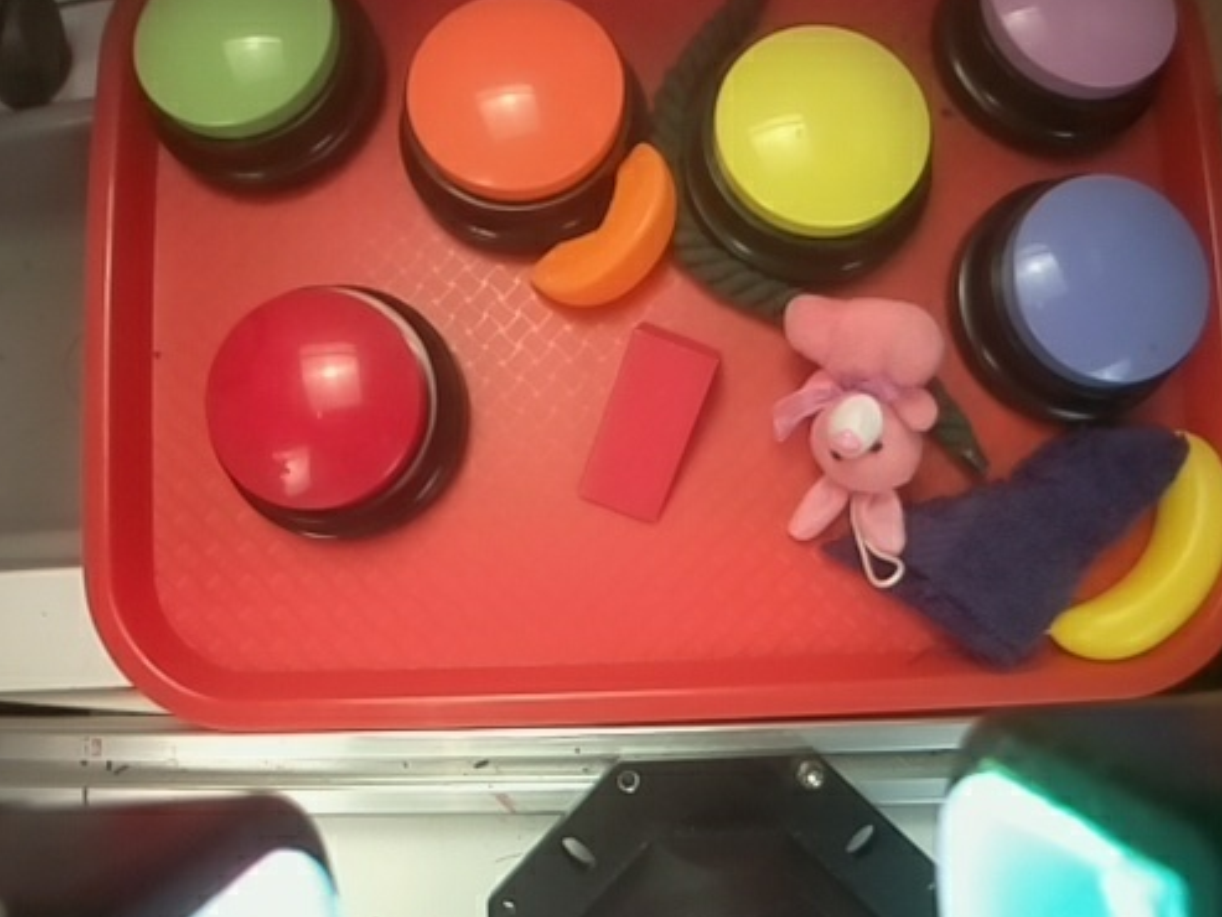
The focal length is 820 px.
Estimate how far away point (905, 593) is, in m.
0.28
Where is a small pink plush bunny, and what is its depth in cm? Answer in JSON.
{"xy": [866, 417], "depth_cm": 25.0}
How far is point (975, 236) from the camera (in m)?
0.28
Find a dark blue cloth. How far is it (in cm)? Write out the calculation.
Position in the image: (1029, 541)
Edge pixels: (933, 627), (1094, 429)
Size in pixels = sqrt((1094 - 933)^2 + (627 - 429)^2) = 255 px
Physical size ≈ 8.9 cm
Distance from the camera = focal length * physical size / size in pixels = 820 * 8.9 / 255 = 28.6 cm
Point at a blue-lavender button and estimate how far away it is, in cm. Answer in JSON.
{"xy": [1104, 278], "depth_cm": 26.0}
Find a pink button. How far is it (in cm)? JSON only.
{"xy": [1079, 18], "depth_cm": 26.2}
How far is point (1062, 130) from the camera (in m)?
0.28
